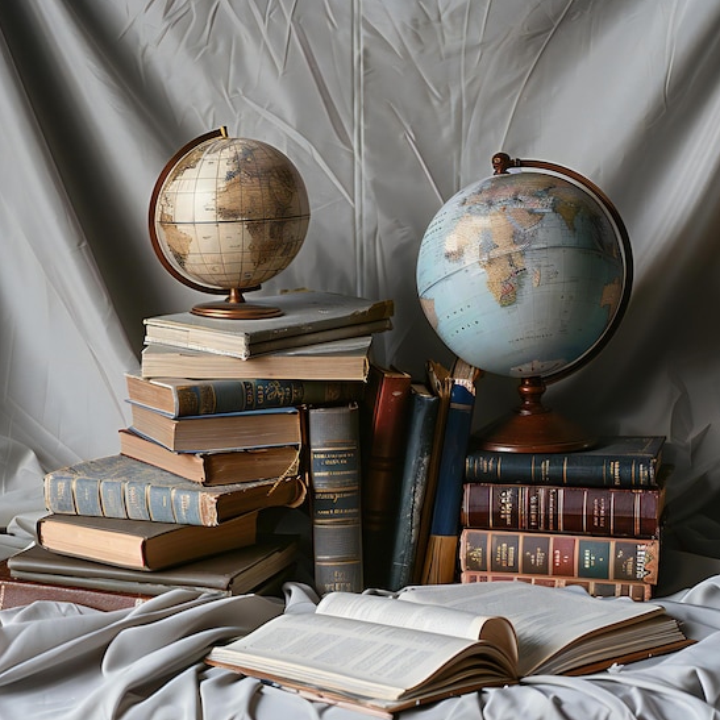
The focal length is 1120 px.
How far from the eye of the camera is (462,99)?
2169 mm

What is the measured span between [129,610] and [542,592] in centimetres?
59

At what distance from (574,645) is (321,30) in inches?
51.6

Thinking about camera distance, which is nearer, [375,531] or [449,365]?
[375,531]

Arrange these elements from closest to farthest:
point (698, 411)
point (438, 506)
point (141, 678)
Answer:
1. point (141, 678)
2. point (438, 506)
3. point (698, 411)

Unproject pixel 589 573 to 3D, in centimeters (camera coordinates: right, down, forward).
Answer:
(35, 33, 172)

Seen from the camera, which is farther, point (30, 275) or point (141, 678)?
point (30, 275)

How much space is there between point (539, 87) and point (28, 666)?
4.56 ft

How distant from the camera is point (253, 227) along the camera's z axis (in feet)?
5.87

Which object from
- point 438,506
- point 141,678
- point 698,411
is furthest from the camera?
point 698,411

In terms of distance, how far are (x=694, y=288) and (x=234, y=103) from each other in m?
0.97

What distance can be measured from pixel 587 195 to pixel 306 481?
639mm

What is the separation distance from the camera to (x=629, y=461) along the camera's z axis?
68.7 inches

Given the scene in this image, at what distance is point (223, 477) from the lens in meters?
1.72

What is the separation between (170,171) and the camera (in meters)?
1.89

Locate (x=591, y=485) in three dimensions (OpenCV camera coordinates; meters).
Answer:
(0.36, 0.20, 1.75)

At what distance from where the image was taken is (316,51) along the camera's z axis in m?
2.20

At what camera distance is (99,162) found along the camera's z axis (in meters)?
2.28

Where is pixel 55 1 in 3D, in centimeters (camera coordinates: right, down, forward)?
(-59, -69, 217)

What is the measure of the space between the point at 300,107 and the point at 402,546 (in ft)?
3.03

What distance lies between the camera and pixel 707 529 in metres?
2.05

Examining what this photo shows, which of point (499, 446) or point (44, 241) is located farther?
point (44, 241)

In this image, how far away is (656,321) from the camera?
6.98 feet
